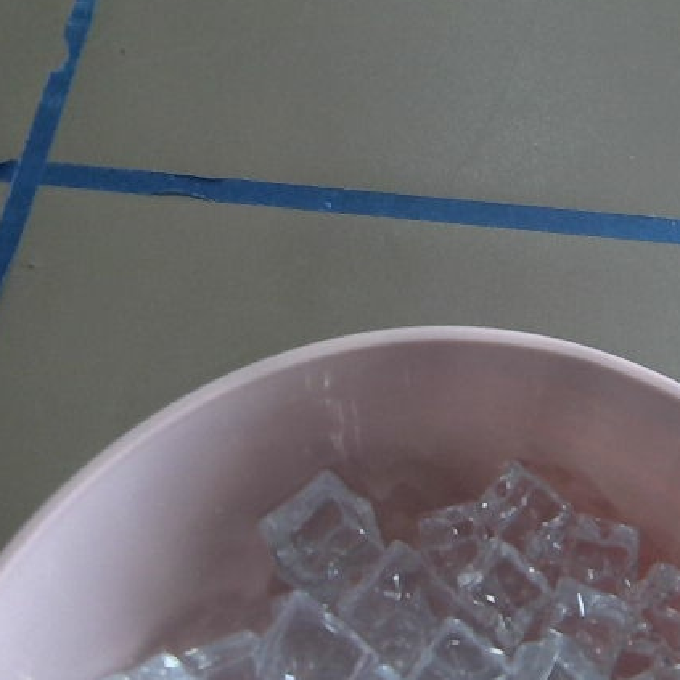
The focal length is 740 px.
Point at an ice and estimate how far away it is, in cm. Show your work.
Pixel: (323, 539)
Opposite edges: (280, 574), (365, 501)
Span in the image = sqrt((365 - 280)^2 + (574 - 501)^2) = 112 px
Real span ≈ 2.9 cm
Distance from the camera = focal length * real span / span in the image = 740 * 2.9 / 112 = 19.2 cm
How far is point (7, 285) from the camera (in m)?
0.264
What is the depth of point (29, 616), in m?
0.149
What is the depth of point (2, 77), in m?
0.292
